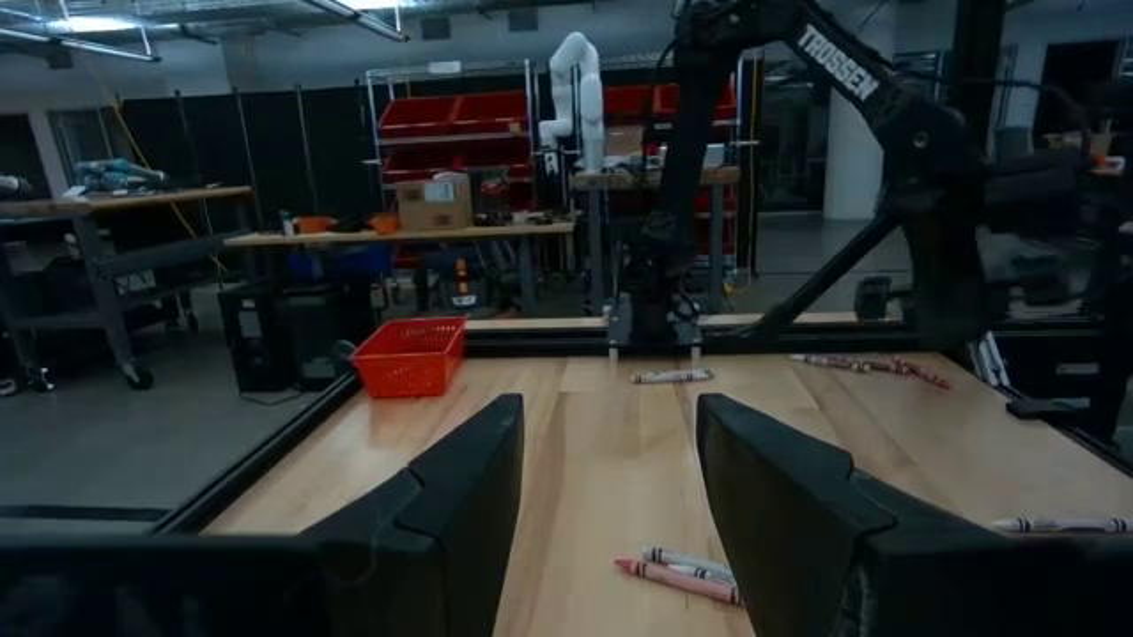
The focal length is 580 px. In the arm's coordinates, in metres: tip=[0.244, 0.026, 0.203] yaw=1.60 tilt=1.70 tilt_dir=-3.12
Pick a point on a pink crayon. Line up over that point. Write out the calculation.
Pink crayon: pixel (650, 572)
Where the gripper would land: below the image
Offset right in the image ≈ 0.030 m
Offset up in the image ≈ 0.223 m
Image right, in the arm's axes = (cos(yaw), sin(yaw)) = (cos(1.60), sin(1.60)) = (-0.029, 1.000)
Image up, in the arm's axes = (-sin(yaw), cos(yaw)) = (-1.000, -0.029)
Move = offset right × image right + offset up × image up = 0.030 × (-0.029, 1.000) + 0.223 × (-1.000, -0.029) = (-0.224, 0.024) m
Goal = tip + move = (0.244, 0.026) + (-0.224, 0.024) = (0.020, 0.050) m
Distance to move = √((-0.224)² + 0.024²) = 0.225 m
Already lined up (within 0.02 m)? 0.225 ≥ 0.02, so no
